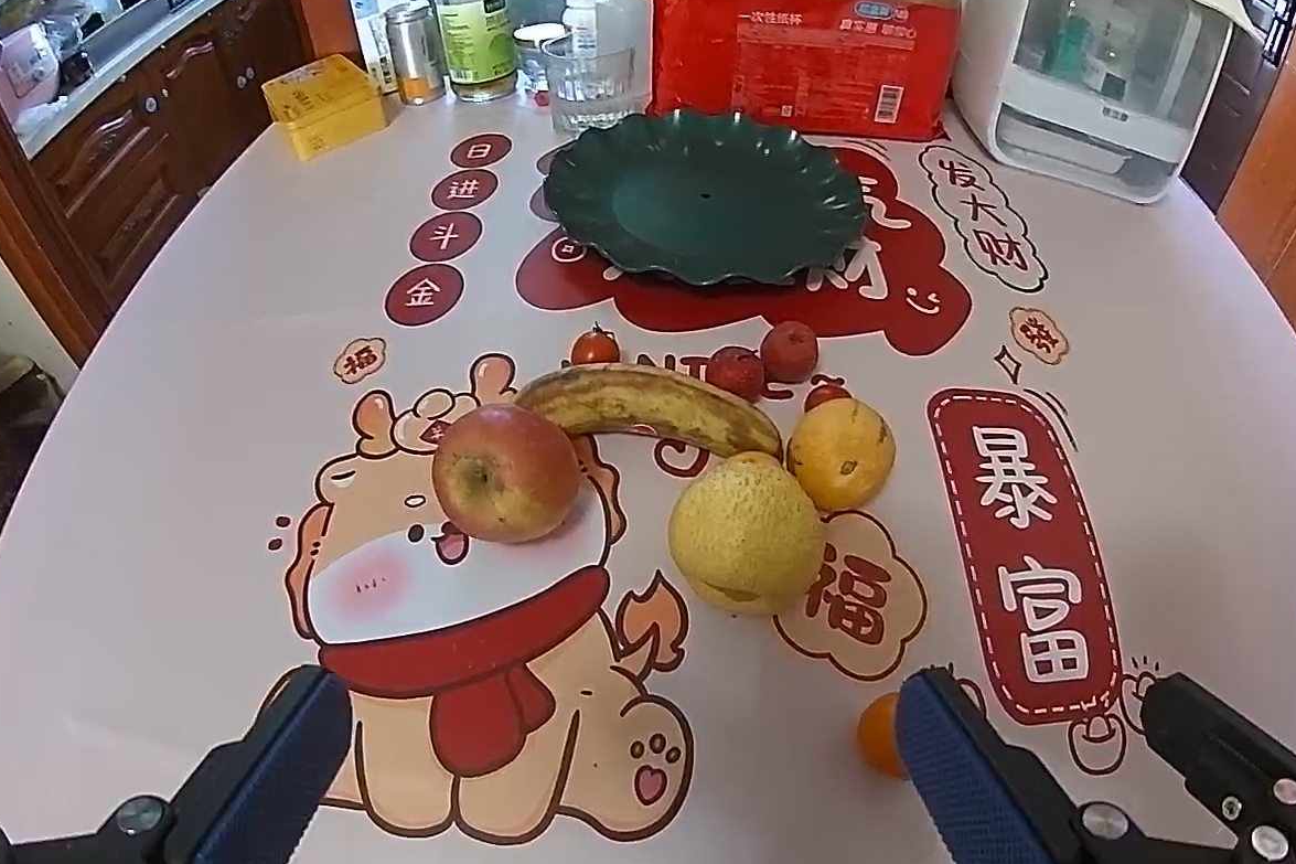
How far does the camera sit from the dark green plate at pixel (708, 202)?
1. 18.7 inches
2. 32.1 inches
1
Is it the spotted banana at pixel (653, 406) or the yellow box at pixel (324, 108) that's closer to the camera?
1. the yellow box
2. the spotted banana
2
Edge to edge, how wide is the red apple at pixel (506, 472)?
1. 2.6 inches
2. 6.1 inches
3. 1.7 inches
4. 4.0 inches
1
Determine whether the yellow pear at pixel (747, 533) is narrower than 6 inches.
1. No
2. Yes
2
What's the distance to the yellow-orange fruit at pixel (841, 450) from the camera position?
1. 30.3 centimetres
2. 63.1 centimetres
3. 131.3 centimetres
1
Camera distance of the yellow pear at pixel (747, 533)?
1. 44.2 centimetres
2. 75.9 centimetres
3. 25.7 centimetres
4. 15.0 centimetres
3
